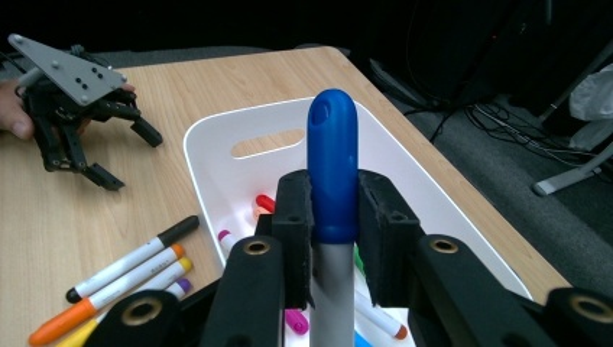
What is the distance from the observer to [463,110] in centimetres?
182.1

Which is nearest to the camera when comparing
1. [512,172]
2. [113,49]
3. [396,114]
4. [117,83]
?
[117,83]

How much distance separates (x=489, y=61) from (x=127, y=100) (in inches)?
63.94

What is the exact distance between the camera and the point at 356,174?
0.340 feet

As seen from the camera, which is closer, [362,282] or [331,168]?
[331,168]

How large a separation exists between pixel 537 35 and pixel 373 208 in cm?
197.3

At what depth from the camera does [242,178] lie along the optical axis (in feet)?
1.135

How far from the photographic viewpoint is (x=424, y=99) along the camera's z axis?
1.726m

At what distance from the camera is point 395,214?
7.7 centimetres

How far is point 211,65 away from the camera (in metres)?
0.561

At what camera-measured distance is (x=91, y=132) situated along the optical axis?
419mm

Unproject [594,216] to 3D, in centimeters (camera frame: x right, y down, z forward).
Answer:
(135.5, 20.0, 146.5)

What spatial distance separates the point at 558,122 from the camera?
1.799 m

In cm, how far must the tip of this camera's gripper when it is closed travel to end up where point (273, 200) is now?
27.0

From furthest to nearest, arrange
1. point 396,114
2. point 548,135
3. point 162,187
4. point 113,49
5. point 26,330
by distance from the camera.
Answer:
point 548,135
point 113,49
point 396,114
point 162,187
point 26,330

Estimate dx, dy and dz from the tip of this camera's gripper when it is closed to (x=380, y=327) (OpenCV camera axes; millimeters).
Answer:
(66, 147, 201)

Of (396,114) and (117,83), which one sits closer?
(117,83)

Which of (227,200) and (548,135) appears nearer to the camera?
(227,200)

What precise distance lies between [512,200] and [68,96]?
164.1 centimetres

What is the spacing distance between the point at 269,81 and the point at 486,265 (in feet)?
1.470

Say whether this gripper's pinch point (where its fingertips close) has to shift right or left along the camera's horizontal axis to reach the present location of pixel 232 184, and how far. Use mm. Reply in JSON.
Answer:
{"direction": "left", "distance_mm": 90}

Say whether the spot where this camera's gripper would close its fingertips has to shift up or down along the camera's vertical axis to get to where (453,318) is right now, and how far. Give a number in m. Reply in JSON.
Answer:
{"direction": "down", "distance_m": 0.018}

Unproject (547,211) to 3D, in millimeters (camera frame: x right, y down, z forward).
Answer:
(1099, 174, 1421)

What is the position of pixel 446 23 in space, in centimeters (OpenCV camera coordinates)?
(64.3, -68.8, 143.5)

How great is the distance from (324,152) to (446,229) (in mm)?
210

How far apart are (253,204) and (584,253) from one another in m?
1.568

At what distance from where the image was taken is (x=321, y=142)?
0.326ft
